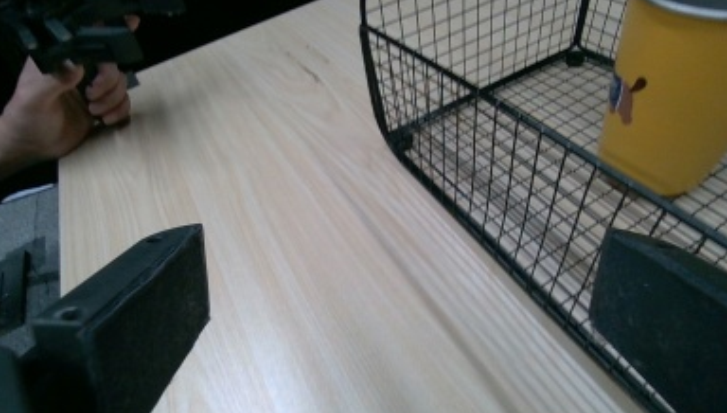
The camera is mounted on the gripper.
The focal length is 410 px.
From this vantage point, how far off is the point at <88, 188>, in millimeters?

Close to 363 millimeters.

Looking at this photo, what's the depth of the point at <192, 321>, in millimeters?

The depth is 83 millimeters.

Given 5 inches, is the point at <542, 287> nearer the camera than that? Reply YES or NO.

NO

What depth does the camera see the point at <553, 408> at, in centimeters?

It's roughly 19 centimeters from the lens.

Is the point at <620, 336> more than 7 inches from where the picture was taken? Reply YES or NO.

NO

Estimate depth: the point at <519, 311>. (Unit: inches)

9 inches.

